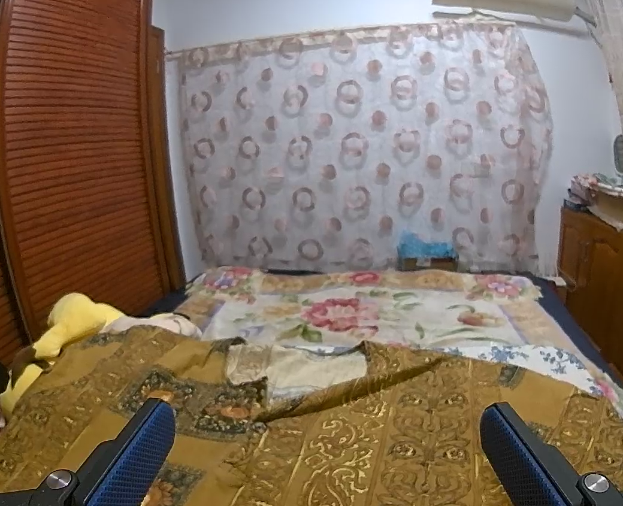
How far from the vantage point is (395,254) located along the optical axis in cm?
217.1

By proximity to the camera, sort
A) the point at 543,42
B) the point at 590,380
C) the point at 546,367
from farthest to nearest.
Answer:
1. the point at 543,42
2. the point at 546,367
3. the point at 590,380

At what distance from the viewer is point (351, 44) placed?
6.304 feet

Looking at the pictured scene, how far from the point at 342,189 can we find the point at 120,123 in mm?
1321

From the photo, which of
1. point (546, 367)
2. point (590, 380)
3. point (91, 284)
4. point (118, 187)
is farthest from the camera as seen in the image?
point (118, 187)

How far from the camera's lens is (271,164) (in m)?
2.195

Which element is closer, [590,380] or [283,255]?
[590,380]

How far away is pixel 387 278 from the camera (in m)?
1.493

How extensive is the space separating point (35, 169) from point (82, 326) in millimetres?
508

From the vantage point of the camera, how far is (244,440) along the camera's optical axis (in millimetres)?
300

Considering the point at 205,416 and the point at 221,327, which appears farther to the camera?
the point at 221,327

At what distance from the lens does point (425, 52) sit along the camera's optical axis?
6.045 ft

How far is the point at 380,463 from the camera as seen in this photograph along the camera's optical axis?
264mm

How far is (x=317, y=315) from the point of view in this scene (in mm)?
1238

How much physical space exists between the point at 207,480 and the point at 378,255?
2.007 meters

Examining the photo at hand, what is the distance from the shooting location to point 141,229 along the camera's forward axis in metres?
1.310

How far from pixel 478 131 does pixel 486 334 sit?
1.364 meters

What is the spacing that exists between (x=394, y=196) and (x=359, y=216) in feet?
0.789

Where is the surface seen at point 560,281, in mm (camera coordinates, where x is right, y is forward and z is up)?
(1470, 1838, -130)

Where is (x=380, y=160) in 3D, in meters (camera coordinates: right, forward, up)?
(0.388, 2.073, 0.537)

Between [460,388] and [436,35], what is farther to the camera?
[436,35]

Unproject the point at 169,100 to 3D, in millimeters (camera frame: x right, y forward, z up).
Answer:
(-945, 2204, 1038)

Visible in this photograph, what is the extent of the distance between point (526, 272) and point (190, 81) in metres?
2.412
